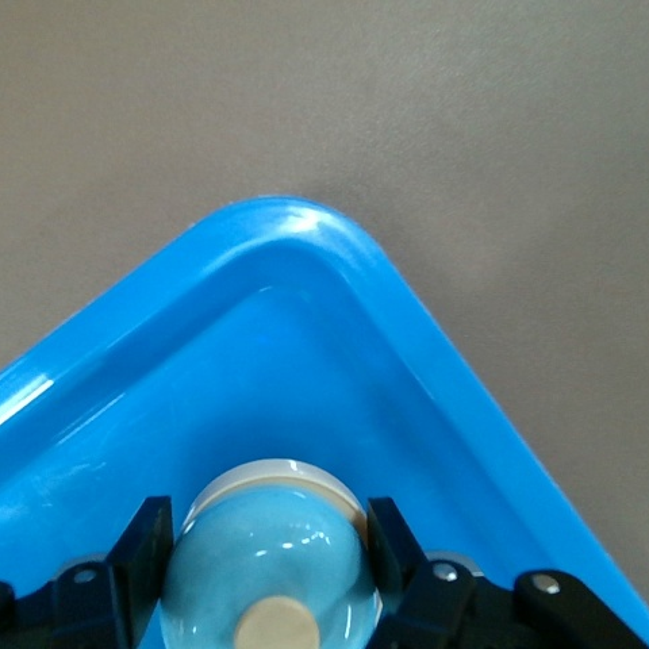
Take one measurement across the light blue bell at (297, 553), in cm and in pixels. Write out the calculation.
Actual size ≈ 5.0 cm
Edges: (172, 553), (367, 553)
Size in the image = 367 − 172 = 195 px
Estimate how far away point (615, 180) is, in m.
0.186
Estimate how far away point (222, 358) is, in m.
0.178
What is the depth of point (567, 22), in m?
0.184
